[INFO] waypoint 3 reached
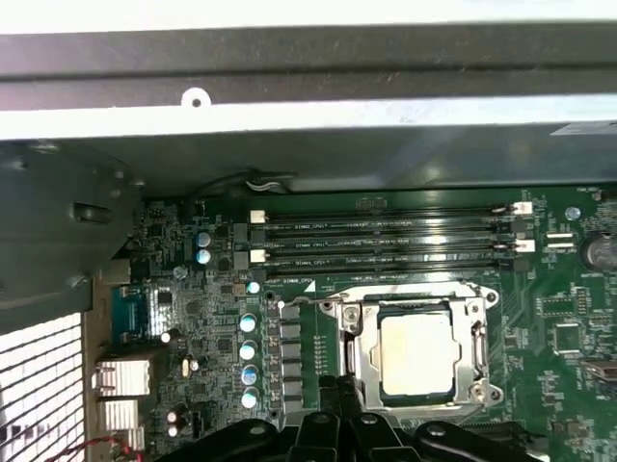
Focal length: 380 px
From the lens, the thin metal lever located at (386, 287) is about 8.5in away.
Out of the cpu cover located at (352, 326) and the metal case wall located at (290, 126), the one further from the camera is the cpu cover.
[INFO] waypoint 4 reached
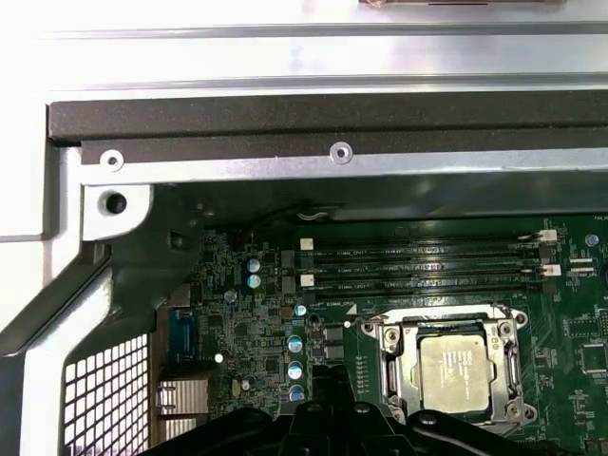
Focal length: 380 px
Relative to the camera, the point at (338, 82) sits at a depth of 10.5in.
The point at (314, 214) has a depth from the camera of 8.1in.
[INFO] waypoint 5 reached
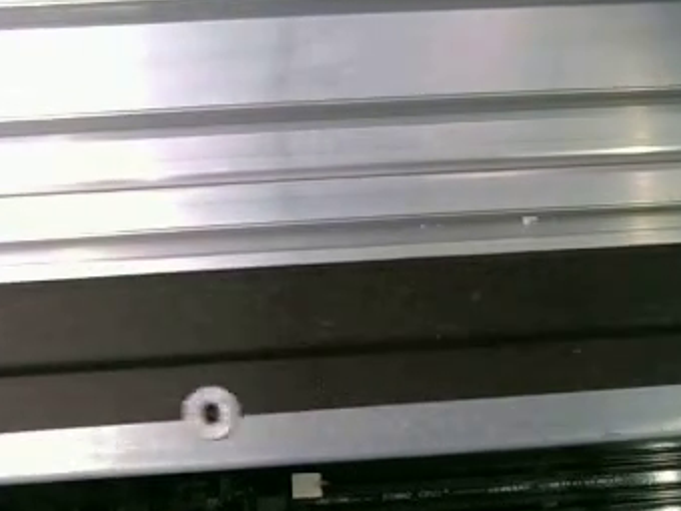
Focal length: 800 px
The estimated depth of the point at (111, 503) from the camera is 8.5in.
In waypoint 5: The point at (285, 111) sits 10.6in from the camera.
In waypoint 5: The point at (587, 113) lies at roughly 10.4in from the camera.
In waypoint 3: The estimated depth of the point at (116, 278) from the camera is 7.4in.
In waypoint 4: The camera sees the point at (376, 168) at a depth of 3.3in.
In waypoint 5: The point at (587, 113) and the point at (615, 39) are 1.1in apart.
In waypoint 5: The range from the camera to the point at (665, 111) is 10.4in.
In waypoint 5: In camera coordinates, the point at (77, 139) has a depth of 10.6in.
